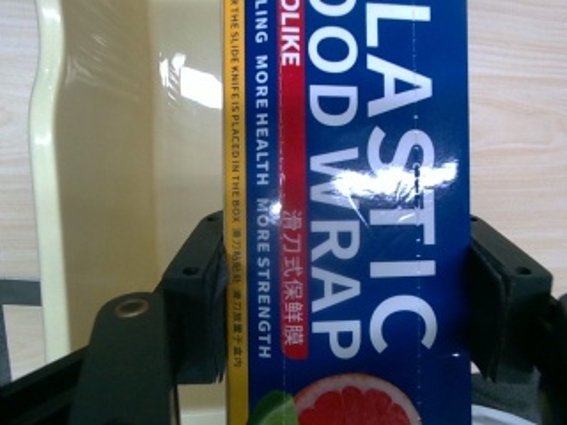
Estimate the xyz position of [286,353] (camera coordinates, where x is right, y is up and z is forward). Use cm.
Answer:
(0.1, -2.9, 7.9)

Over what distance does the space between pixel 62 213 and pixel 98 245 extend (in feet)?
0.131

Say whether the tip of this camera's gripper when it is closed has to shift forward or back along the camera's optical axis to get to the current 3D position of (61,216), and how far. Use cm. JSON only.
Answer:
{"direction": "forward", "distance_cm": 5.1}

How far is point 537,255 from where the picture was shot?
36.9cm

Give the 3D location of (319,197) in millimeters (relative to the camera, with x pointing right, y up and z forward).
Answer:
(8, 3, 81)

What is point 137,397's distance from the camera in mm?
49

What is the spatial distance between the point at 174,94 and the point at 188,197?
0.266ft

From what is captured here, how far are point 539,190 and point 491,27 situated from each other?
158 mm

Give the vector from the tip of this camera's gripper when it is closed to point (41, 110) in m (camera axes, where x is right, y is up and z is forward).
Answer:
(-0.112, 0.047, 0.044)

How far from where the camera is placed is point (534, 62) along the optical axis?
335mm

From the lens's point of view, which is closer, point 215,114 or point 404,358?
point 404,358

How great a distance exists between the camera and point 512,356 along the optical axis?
7.1 centimetres

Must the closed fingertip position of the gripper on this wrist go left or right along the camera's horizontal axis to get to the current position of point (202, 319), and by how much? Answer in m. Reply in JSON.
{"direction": "left", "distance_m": 0.030}

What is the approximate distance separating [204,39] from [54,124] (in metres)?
0.174

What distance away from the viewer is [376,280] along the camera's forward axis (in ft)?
0.264

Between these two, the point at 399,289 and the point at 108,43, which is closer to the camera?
the point at 399,289

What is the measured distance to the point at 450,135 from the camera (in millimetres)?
82

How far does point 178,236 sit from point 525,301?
28.2cm

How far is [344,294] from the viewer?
8.0 centimetres

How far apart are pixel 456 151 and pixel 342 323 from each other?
4.5 centimetres

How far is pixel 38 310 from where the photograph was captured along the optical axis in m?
0.321

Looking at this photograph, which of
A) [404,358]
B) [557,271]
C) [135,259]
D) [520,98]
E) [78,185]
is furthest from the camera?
[557,271]

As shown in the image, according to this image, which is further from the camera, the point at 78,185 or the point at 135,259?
the point at 135,259

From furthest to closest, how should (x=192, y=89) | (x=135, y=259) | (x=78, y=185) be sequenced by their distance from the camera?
(x=192, y=89) > (x=135, y=259) > (x=78, y=185)

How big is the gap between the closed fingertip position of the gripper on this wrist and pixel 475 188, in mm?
289

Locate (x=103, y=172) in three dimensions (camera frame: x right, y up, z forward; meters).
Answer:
(-0.096, 0.021, 0.208)

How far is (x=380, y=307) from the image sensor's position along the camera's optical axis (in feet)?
0.263
